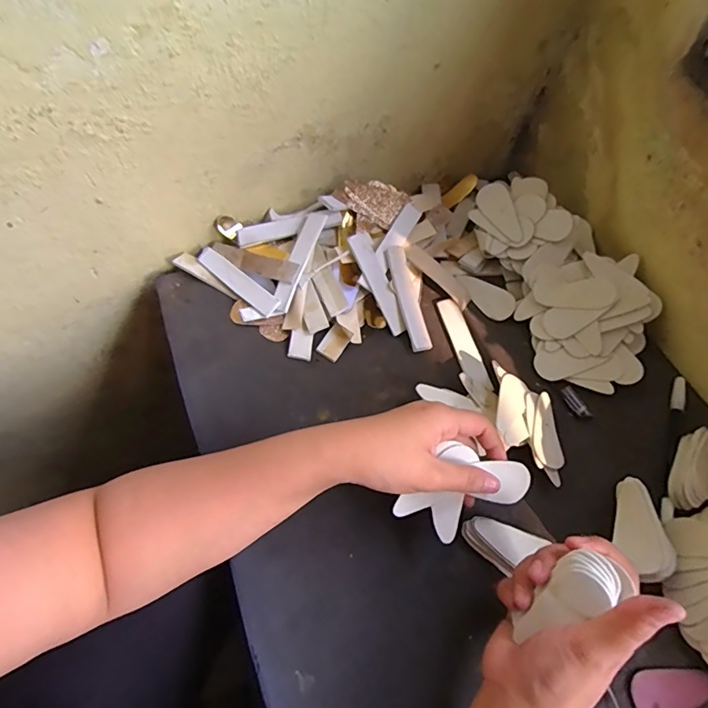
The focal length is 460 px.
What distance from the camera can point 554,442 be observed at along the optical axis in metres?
0.399

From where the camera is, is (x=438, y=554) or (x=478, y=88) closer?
(x=438, y=554)

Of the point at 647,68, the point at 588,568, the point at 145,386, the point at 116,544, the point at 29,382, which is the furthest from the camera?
the point at 145,386

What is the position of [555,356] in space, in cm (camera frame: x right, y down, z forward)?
(19.5, 0.3, 44.8)

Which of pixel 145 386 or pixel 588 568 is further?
pixel 145 386

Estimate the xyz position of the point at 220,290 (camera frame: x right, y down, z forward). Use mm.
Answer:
(-134, -64, 466)

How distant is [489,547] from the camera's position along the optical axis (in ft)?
1.171

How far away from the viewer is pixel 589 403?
433 millimetres

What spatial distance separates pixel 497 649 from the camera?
29.7 cm

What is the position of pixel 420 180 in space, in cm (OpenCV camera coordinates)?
(7.8, -20.4, 54.7)

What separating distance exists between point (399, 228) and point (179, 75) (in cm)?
23.4

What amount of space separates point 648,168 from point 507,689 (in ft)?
1.422

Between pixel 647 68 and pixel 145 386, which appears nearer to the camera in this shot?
pixel 647 68

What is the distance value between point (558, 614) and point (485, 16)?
0.472m

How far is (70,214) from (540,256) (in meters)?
0.439

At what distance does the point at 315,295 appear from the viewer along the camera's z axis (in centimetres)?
45.2

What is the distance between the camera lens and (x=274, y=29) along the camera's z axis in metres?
0.348

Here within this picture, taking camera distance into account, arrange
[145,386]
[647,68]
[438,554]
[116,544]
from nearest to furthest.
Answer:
1. [116,544]
2. [438,554]
3. [647,68]
4. [145,386]

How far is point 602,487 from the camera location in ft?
1.284

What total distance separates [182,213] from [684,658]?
0.558m

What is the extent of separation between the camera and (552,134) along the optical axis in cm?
51.5

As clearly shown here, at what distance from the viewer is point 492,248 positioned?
19.00 inches

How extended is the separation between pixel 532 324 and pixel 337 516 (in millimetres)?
266
